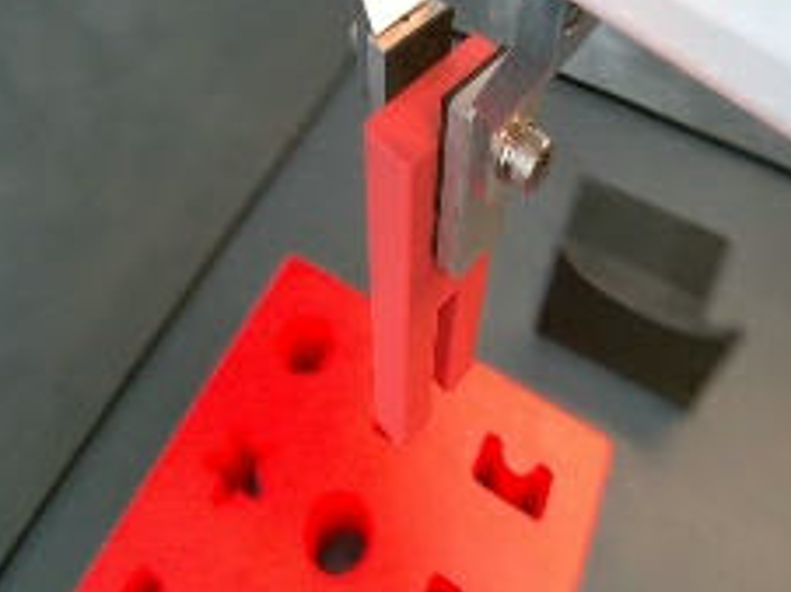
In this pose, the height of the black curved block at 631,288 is 63mm.
